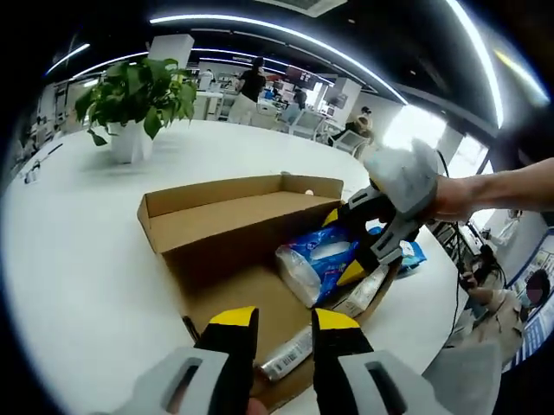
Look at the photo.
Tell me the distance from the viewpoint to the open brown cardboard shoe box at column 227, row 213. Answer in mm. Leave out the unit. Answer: 236
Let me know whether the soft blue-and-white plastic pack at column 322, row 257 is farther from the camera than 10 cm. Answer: Yep
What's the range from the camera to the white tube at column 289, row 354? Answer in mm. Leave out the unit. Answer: 152
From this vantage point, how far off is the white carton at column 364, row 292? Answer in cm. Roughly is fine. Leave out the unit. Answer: 20
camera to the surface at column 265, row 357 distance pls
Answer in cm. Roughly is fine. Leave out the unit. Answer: 16
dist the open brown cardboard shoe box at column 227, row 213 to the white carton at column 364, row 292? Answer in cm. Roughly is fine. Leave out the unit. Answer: 21
